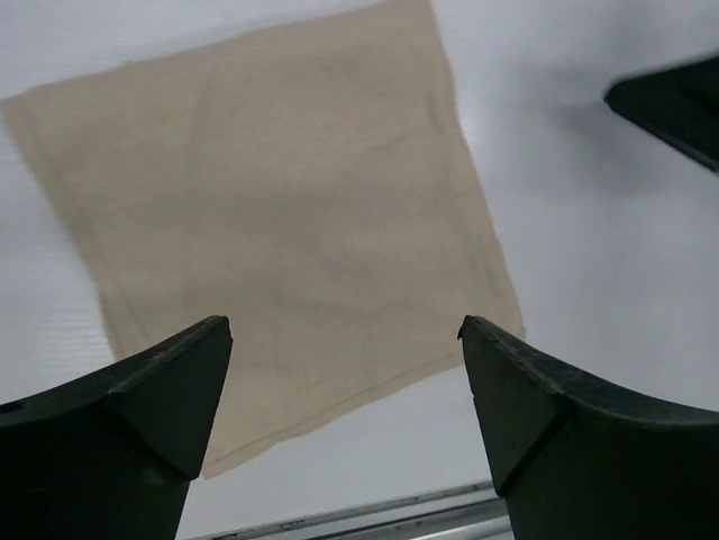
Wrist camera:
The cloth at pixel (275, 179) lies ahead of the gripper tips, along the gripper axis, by 13.8 cm.
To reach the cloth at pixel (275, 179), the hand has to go left.
